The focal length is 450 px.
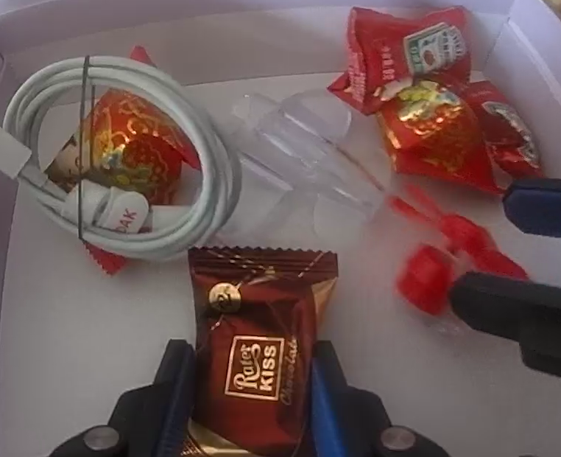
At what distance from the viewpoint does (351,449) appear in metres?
0.07

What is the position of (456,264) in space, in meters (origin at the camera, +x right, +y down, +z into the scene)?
(0.057, 0.011, 0.137)

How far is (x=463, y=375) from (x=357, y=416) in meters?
0.06

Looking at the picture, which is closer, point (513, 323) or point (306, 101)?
point (513, 323)

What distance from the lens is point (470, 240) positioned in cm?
12.2

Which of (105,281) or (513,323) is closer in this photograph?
(513,323)

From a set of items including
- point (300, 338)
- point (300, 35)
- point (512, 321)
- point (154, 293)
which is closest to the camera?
point (512, 321)

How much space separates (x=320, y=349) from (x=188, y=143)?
68mm

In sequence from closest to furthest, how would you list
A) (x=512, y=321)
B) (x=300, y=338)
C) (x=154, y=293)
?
(x=512, y=321), (x=300, y=338), (x=154, y=293)

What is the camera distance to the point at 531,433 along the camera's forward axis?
121 millimetres

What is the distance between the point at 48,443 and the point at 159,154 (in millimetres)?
95

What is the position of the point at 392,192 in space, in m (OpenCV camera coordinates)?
(0.040, -0.013, 0.157)

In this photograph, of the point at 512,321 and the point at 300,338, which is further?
the point at 300,338

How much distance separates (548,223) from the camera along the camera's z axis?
0.12 meters

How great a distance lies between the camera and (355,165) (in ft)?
0.49

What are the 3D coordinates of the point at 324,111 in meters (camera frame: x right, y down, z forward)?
(0.015, -0.040, 0.151)

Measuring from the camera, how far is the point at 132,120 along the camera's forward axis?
123mm

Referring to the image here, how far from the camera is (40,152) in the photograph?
0.16m

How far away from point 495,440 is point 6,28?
22.0 centimetres

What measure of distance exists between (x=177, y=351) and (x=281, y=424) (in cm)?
3.2

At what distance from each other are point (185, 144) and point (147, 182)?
17 millimetres

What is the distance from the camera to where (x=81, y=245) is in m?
0.14

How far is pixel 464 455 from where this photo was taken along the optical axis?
0.12 metres
